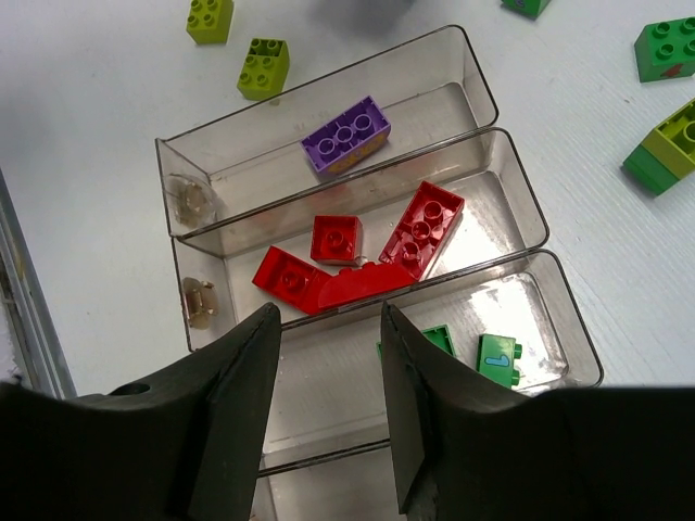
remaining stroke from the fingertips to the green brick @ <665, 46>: 210 mm
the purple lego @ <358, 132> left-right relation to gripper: right
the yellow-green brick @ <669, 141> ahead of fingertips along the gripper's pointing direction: 125 mm
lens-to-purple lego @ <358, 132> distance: 320 mm
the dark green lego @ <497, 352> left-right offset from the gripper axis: right 96 mm
